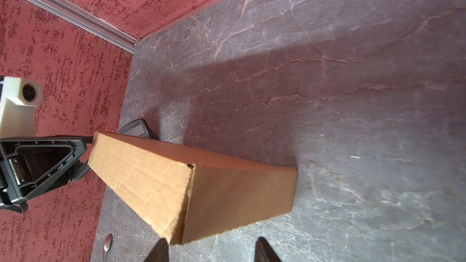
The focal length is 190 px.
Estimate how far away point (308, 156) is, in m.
0.192
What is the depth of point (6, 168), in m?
0.203
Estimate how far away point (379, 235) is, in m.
0.148
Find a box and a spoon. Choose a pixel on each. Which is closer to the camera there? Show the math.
Box: pixel (199, 193), depth: about 10.1 cm
Spoon: pixel (109, 236), depth: about 50.5 cm
Compare the depths: 10.1 < 50.5
Closer to the camera: box
